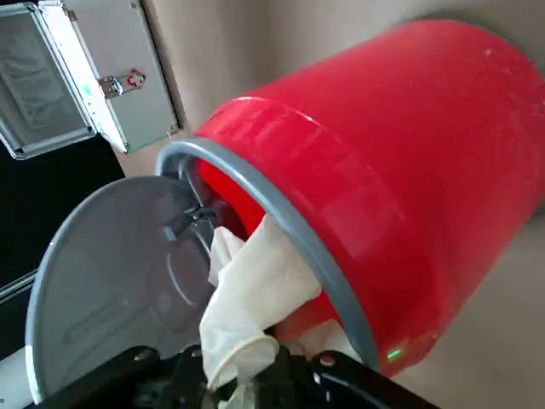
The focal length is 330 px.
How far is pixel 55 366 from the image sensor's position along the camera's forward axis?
0.12 m

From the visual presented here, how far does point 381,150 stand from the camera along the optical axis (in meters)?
0.13

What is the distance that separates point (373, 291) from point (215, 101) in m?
0.47

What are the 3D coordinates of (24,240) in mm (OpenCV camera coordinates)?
(-916, 128, 1200)

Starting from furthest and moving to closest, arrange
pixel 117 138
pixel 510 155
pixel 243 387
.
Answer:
pixel 117 138 > pixel 510 155 > pixel 243 387

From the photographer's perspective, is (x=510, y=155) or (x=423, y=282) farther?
(x=510, y=155)

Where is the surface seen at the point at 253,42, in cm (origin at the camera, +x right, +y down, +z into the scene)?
(-2.4, -19.4, 38.8)

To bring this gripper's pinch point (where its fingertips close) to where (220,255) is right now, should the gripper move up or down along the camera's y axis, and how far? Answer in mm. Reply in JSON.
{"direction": "up", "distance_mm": 35}

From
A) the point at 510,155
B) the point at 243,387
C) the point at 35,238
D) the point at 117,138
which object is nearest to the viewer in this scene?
the point at 243,387

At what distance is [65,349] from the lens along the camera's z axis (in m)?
0.13

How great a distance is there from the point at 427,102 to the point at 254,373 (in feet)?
0.45

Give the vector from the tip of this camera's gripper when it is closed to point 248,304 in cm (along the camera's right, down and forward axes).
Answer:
(0.0, -2.1, -4.2)

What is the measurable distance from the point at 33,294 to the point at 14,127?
70.4 cm

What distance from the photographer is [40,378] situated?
11.7 centimetres

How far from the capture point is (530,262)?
0.888 ft

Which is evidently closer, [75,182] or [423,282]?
[423,282]

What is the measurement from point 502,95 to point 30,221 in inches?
56.48

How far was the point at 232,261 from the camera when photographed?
0.399ft

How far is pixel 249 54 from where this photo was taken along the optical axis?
405 mm

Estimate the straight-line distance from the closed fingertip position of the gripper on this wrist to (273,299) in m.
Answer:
0.04

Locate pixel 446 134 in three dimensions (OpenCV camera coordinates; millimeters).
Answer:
(78, -32, 147)

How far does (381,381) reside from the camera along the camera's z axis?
9.4 centimetres

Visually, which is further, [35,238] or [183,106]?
[35,238]

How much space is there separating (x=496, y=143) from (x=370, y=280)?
0.333 ft

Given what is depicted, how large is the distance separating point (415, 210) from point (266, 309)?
0.223 ft

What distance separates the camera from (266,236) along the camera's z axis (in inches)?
4.89

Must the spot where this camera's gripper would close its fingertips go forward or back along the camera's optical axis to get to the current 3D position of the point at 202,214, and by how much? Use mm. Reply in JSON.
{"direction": "forward", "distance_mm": 52}
